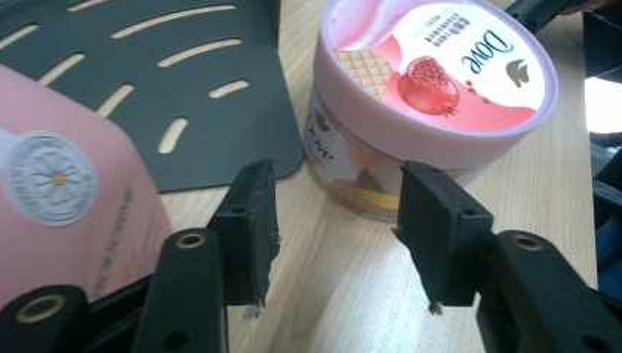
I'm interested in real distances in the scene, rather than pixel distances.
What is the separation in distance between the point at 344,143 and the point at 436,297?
6.8 cm

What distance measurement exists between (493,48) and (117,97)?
18.8cm

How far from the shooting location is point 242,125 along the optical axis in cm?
17.8

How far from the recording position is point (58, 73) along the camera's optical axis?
0.180 meters

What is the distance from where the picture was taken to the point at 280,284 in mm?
137

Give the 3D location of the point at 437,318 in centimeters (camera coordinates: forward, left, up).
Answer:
(13.9, -5.5, -6.1)

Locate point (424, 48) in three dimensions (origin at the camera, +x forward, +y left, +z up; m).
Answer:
(0.123, -0.043, 0.049)

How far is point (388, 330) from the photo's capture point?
0.438ft

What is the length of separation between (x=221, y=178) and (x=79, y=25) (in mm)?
148

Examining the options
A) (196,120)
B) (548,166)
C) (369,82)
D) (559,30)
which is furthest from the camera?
(559,30)

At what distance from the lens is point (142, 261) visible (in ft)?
0.317

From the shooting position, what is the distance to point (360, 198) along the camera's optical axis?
0.149 metres

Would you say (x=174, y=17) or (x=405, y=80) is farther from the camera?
(x=174, y=17)

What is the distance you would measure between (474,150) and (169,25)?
0.675 ft

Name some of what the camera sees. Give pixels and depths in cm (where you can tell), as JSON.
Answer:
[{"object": "tub", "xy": [431, 95], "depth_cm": 11.0}, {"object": "daisy label", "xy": [55, 199]}]

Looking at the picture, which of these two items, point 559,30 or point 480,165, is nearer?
point 480,165

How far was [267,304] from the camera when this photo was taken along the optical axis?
132mm

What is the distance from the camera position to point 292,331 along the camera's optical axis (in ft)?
0.419
